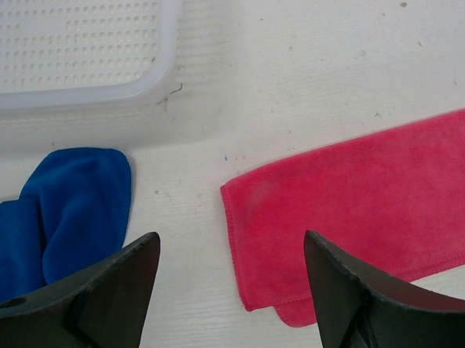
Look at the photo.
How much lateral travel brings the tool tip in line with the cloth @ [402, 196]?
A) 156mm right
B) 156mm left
A

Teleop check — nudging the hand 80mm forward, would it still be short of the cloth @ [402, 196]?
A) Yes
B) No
A

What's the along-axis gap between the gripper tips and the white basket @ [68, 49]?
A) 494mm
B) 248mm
B

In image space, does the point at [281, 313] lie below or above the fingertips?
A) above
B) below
B

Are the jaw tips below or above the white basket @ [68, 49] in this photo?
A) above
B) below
B

